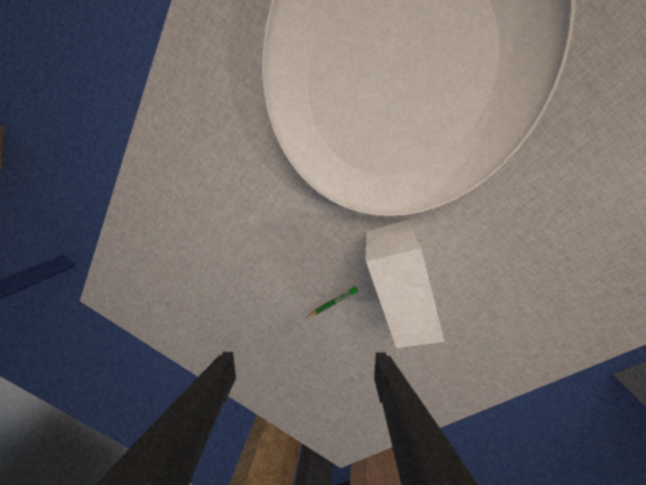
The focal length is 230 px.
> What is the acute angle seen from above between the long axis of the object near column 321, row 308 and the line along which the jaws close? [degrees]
40°
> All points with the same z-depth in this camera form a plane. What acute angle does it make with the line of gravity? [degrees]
64°
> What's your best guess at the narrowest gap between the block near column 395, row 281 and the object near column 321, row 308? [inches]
1.3 in
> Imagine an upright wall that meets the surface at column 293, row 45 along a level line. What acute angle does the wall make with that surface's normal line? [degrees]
21°
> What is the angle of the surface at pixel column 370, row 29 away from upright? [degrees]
90°
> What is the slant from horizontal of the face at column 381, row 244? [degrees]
90°
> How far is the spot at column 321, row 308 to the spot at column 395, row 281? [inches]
5.6 in
